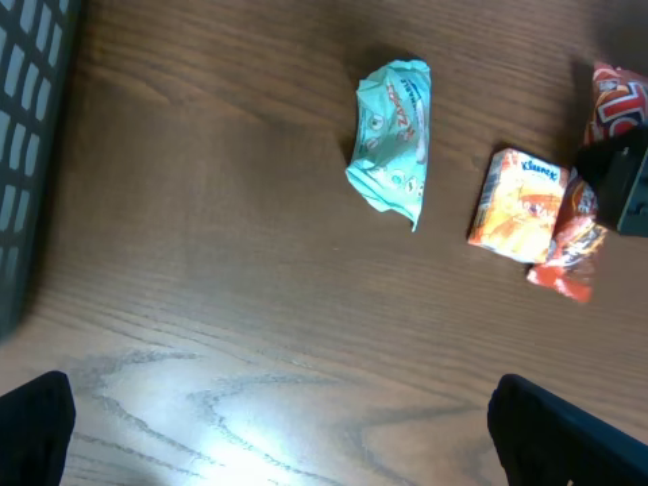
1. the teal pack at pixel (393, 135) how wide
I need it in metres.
0.051 m
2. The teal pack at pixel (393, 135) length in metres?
0.108 m
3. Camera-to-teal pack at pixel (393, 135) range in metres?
0.306 m
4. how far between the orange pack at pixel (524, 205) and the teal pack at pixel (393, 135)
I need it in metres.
0.110 m
